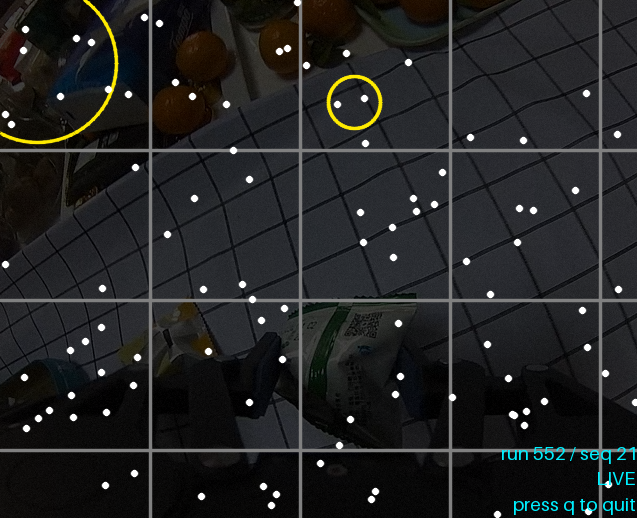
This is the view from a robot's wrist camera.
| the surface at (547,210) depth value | 199 mm |
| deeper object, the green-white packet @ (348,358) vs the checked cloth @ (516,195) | the checked cloth |
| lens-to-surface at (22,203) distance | 349 mm |
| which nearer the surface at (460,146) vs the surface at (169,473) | the surface at (169,473) |
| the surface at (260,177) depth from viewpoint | 277 mm |
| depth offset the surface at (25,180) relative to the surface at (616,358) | 176 mm |
